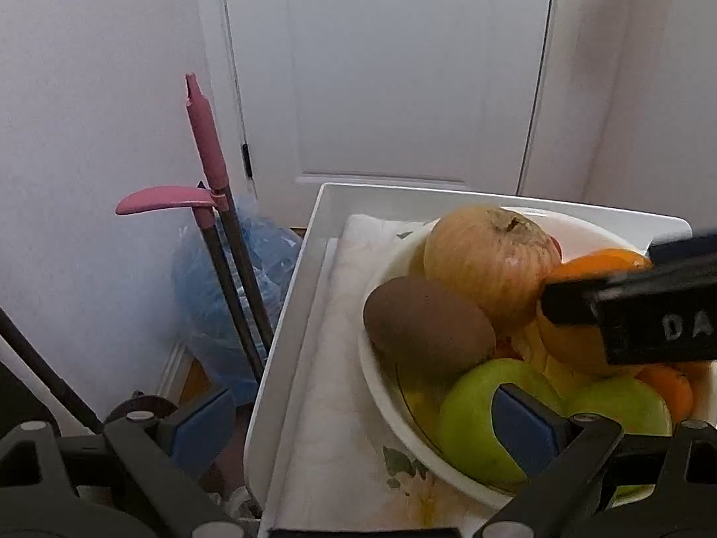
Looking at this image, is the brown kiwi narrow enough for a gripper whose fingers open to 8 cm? yes
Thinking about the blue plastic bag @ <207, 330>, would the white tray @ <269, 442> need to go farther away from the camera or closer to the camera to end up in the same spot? farther
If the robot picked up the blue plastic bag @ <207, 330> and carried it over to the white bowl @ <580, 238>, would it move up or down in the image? up
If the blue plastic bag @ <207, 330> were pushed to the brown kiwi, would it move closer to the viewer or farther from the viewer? closer
